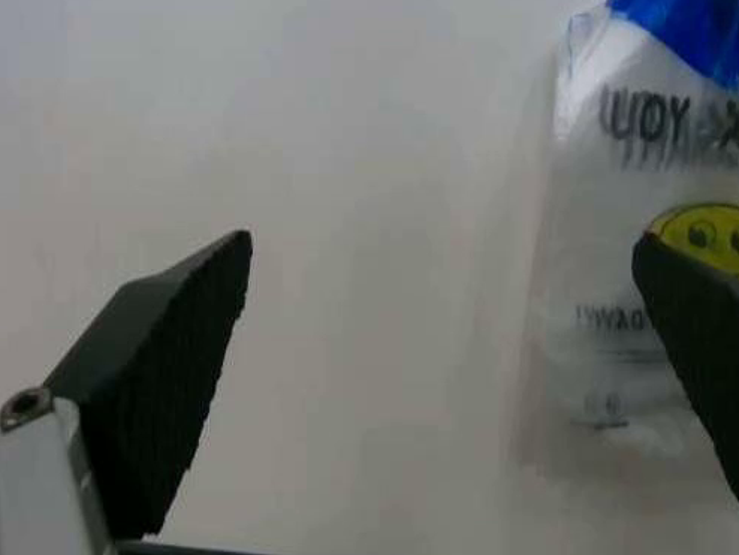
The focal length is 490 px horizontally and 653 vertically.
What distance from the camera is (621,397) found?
0.43 metres

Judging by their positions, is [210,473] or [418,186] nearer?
[418,186]

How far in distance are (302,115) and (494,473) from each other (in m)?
0.35

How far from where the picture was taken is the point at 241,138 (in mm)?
469

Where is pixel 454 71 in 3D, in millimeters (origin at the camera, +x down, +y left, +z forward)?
(-142, -79, 434)

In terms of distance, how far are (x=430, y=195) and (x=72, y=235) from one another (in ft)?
1.20

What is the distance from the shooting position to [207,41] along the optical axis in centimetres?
45.0

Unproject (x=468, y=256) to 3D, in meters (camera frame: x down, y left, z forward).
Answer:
(-0.016, -0.100, 0.475)

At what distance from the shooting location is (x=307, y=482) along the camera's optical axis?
0.56m

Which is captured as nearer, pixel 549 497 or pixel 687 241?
pixel 687 241

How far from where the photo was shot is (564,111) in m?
0.38

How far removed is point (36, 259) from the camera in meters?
0.52

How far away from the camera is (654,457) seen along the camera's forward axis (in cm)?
44.6

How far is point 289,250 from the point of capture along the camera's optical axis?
1.612 ft

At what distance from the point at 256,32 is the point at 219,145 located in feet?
0.29

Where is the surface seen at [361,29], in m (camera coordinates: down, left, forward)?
(-0.169, 0.006, 0.434)

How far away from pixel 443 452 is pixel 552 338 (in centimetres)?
17.5

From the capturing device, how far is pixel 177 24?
449 millimetres

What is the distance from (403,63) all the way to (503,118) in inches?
3.96

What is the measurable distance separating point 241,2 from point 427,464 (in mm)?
398

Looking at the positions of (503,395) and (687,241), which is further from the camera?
(503,395)
